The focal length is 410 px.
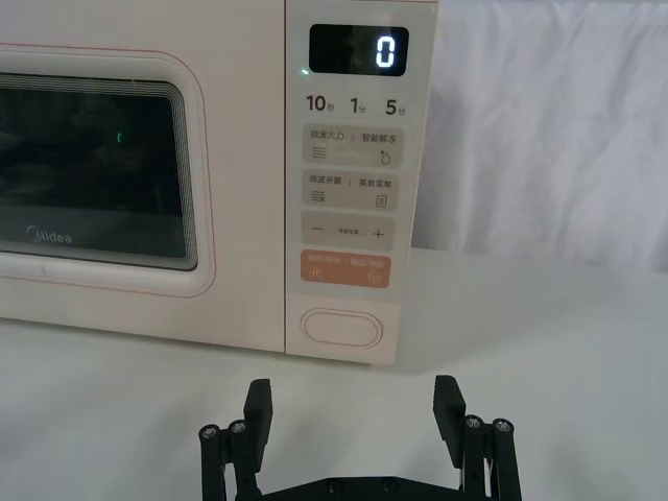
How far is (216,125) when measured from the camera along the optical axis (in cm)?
24.6

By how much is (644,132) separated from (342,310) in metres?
0.50

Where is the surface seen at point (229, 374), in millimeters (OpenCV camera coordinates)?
(-76, 89, 301)

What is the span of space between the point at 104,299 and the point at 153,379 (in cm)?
7.3

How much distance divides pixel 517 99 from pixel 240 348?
1.527ft

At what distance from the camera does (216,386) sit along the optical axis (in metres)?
0.29

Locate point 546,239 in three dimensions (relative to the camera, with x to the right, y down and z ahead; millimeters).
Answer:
(311, -20, 597)

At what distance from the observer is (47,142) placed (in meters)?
0.27

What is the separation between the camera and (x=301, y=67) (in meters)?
0.23

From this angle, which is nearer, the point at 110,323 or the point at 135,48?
the point at 135,48

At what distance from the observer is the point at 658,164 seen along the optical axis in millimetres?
532

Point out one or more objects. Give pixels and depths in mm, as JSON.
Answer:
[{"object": "button", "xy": [343, 329], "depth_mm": 289}]

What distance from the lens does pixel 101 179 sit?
0.28 meters

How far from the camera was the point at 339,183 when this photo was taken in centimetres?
24.9

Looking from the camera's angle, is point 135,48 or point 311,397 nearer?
point 135,48

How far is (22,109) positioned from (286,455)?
0.27m

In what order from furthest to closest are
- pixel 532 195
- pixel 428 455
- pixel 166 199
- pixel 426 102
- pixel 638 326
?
pixel 532 195 > pixel 638 326 > pixel 166 199 > pixel 428 455 > pixel 426 102

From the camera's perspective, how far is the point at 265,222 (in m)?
0.27
